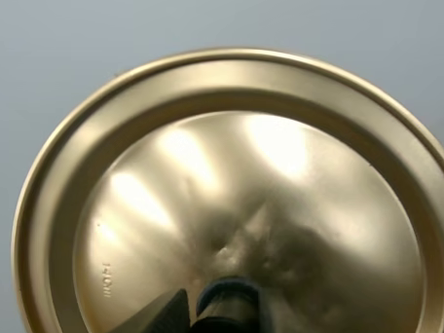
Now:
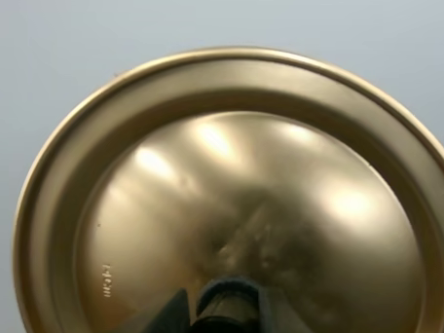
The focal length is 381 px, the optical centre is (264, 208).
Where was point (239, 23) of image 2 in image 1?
out of view
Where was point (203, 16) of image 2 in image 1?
out of view
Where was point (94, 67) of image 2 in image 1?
out of view
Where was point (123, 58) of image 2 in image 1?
out of view
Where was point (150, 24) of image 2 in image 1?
out of view
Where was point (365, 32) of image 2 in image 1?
out of view
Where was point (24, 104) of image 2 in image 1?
out of view
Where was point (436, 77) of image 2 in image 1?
out of view
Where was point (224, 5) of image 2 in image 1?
out of view
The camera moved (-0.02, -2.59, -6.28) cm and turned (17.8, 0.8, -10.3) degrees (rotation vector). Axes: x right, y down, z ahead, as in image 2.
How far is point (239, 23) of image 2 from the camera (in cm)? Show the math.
In image 1: out of view, so can't triangulate
Estimated depth ≈ 36.2 cm
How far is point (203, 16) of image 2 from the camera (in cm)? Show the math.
In image 1: out of view, so can't triangulate
Estimated depth ≈ 35.5 cm
